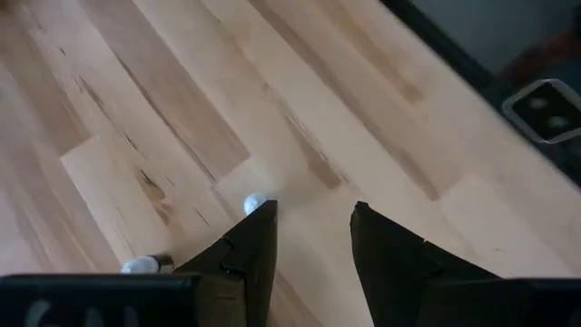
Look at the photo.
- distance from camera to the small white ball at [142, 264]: 0.20 metres
